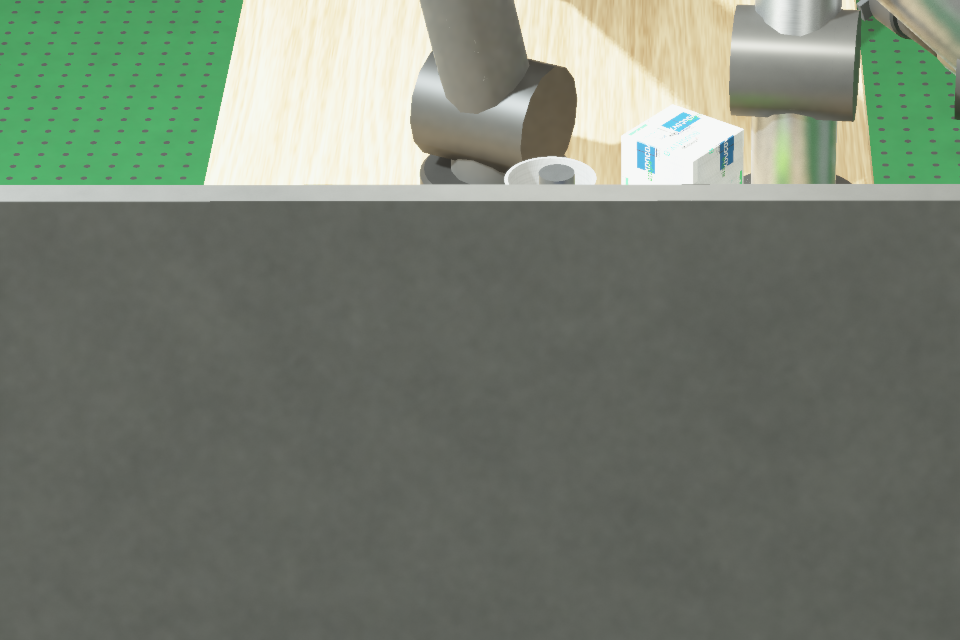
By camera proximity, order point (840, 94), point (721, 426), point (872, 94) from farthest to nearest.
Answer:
point (872, 94), point (840, 94), point (721, 426)

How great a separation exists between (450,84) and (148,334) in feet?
3.54

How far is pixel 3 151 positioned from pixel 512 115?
179.1cm

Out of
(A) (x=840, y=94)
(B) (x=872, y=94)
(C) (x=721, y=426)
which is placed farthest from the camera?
(B) (x=872, y=94)

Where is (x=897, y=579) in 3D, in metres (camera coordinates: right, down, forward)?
(0.259, 0.161, 2.353)

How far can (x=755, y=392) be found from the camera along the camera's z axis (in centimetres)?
228.7

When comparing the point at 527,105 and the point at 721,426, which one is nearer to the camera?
the point at 721,426

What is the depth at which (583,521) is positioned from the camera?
234.0 cm

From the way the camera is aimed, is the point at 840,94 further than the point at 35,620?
Yes

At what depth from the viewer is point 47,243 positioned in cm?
225.4

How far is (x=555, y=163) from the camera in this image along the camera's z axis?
3.31m

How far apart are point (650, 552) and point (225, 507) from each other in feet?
0.87

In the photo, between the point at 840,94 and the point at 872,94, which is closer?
the point at 840,94

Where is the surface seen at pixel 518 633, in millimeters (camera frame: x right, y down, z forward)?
(24, 197, 2386)

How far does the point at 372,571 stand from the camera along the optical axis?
7.762ft

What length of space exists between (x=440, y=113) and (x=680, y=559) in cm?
107.1

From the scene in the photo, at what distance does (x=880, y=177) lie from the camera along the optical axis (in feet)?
15.98

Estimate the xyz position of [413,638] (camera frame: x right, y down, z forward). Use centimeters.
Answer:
(-4.2, 20.1, 239.1)

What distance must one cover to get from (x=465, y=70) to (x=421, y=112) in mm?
84

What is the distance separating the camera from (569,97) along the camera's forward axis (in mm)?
3388

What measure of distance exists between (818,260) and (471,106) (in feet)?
3.69

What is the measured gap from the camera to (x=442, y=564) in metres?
2.36

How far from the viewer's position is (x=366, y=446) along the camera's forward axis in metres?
2.32
